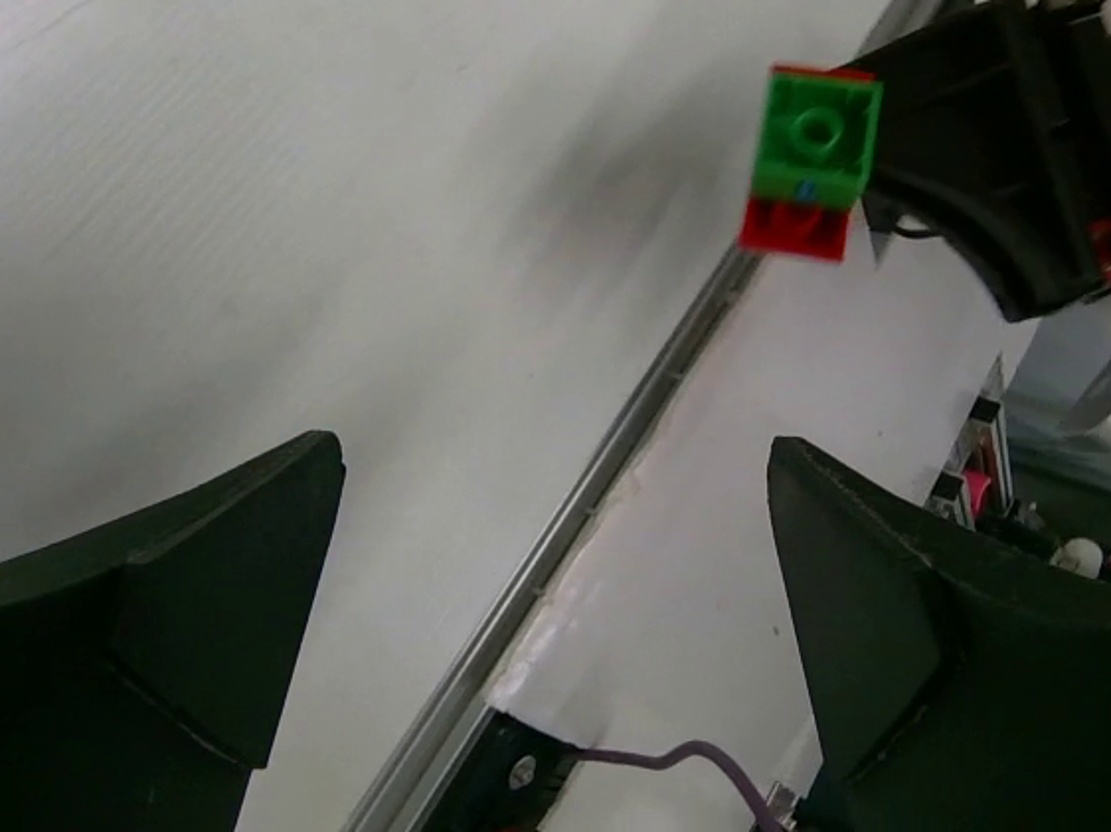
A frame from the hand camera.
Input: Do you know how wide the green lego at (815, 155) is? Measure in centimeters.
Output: 3.2 centimeters
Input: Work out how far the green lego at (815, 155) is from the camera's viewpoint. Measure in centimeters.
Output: 22.4 centimeters
